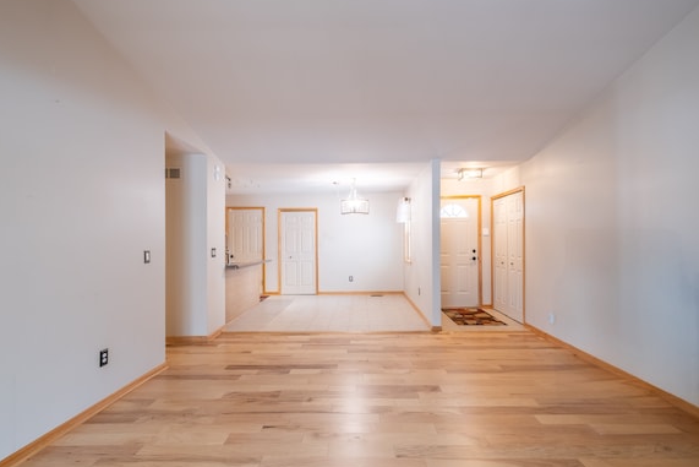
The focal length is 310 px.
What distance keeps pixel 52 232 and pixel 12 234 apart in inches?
9.2

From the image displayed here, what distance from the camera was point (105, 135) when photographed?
2464 millimetres

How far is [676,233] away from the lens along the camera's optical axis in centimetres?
237

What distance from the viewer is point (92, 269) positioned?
230cm

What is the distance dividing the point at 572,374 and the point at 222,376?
10.7ft

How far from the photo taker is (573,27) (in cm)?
244

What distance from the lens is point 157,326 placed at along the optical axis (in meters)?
3.07

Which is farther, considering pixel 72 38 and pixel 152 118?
pixel 152 118

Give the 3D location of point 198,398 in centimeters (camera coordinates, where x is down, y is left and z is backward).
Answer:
(132, 120, -246)

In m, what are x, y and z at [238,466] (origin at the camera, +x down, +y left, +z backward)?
(1.28, 0.61, -1.69)

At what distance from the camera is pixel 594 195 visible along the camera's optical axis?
3216 mm

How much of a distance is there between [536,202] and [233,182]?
17.6 ft

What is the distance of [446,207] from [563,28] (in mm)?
3799

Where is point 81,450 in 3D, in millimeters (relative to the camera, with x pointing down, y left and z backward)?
(1302, 1608, -1839)

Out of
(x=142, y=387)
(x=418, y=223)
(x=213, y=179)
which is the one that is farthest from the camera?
(x=418, y=223)

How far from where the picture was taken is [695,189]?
224cm

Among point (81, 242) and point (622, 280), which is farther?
point (622, 280)

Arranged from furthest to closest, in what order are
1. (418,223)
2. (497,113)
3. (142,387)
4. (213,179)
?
1. (418,223)
2. (213,179)
3. (497,113)
4. (142,387)

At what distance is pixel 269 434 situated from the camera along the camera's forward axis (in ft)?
6.46

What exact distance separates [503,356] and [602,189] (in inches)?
77.1

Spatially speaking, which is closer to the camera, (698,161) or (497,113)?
(698,161)

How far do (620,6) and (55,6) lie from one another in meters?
3.85

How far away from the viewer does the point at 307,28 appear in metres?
2.45
